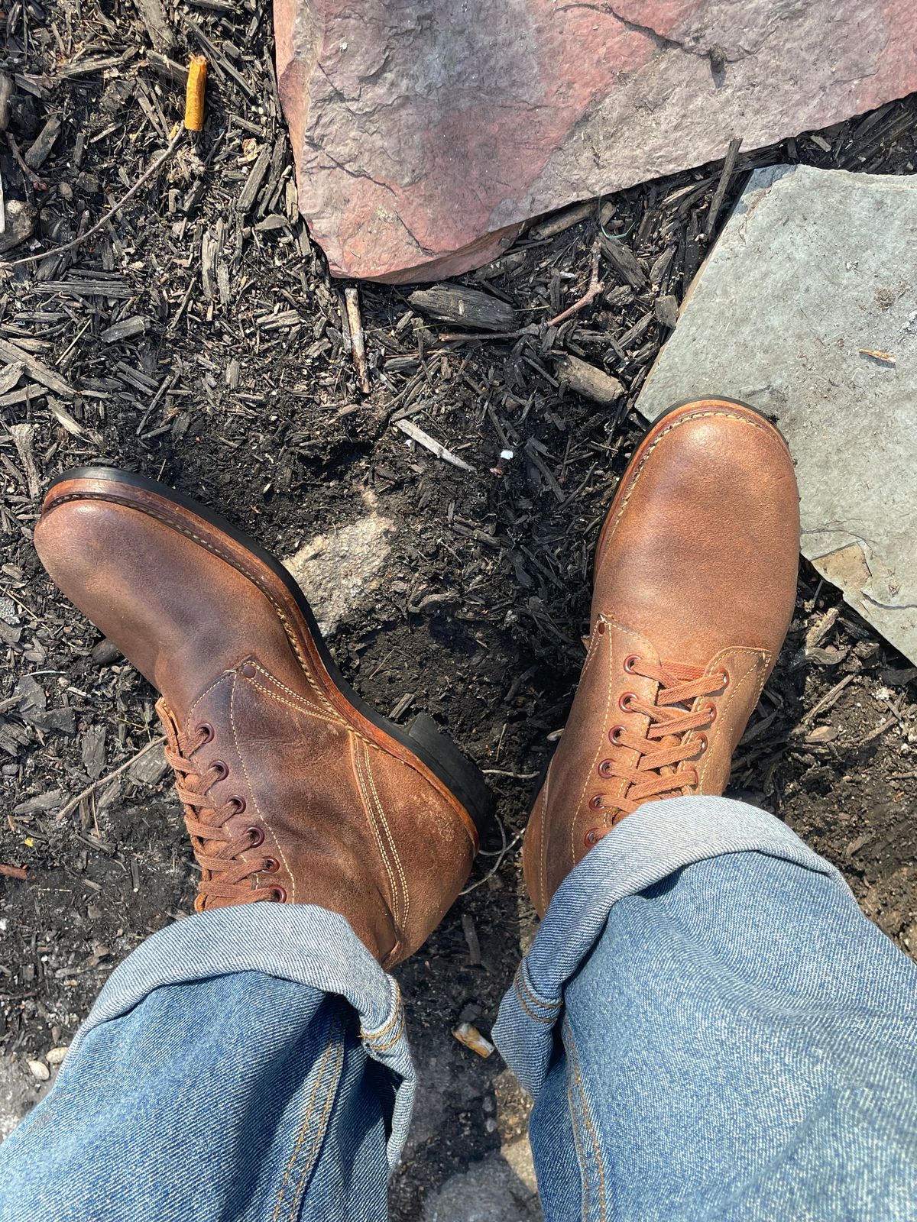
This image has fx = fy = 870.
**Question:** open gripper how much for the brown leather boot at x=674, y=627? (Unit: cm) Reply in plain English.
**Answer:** I'd estimate 10.0 centimeters.

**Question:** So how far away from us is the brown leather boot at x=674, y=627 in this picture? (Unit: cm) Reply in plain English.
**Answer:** The camera is 46.3 centimeters from the brown leather boot at x=674, y=627.

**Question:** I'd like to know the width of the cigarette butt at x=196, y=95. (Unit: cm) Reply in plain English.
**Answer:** 0.9 centimeters

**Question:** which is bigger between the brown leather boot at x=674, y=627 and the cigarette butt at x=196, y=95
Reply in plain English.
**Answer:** The brown leather boot.

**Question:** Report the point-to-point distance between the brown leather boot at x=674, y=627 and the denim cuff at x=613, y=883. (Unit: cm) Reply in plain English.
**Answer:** roughly 15.5 centimeters

